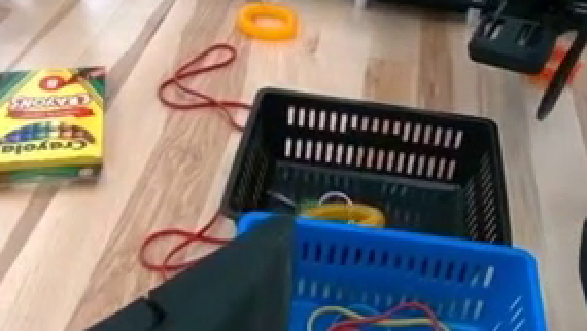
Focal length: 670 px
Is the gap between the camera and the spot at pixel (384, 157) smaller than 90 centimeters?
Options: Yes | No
Yes
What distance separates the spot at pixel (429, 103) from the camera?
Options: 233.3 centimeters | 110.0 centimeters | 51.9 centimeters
51.9 centimeters
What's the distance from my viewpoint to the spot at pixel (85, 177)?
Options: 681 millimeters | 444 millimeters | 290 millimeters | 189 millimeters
444 millimeters
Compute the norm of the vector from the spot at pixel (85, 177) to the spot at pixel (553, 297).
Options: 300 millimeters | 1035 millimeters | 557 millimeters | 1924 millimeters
300 millimeters
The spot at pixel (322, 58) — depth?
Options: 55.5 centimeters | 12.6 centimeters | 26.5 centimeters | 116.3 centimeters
55.5 centimeters
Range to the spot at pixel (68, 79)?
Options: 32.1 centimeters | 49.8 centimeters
49.8 centimeters
